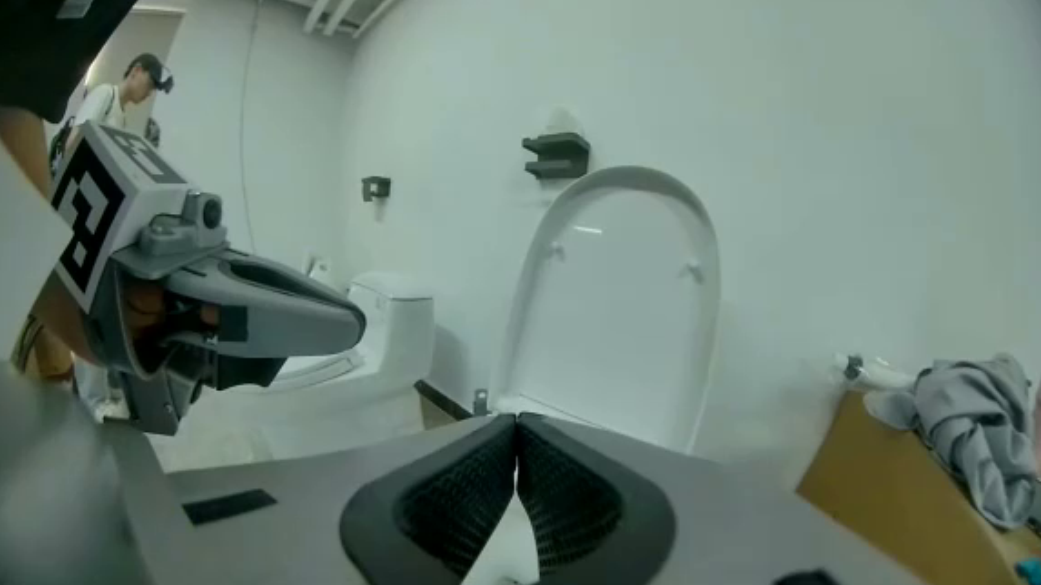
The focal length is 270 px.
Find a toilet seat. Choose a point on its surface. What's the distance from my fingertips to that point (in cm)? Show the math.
Where the fingertips would meet: at (501, 401), depth ~ 10.7 cm
Toilet seat: at (618, 306), depth ~ 49.4 cm
Forward = object depth - fingertip depth = 49.4 - 10.7 = 38.7 cm
Right of the fingertips ~ 19.5 cm
Down from the fingertips ~ 1.0 cm
Distance = sqrt(forward**2 + right**2 + down**2) = sqrt(38.7**2 + 19.5**2 + 1.0**2) = 43.3 cm
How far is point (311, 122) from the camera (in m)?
1.91
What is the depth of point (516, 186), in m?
0.93
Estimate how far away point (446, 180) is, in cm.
119.8
